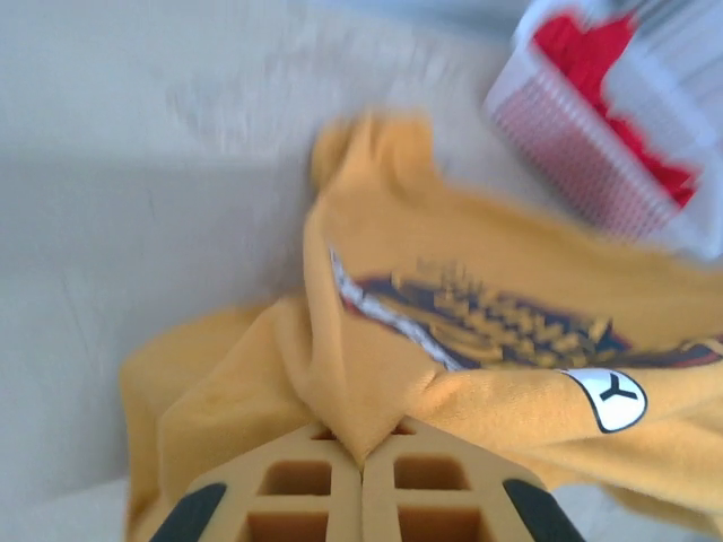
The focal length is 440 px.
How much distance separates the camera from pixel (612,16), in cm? About 59.2 cm.
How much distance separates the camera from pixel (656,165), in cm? About 60.6 cm.
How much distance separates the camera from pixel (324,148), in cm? About 40.1 cm.
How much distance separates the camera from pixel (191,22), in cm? About 39.2 cm.
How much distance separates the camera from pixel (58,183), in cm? About 29.2 cm.
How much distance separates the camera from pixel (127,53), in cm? About 35.0 cm.
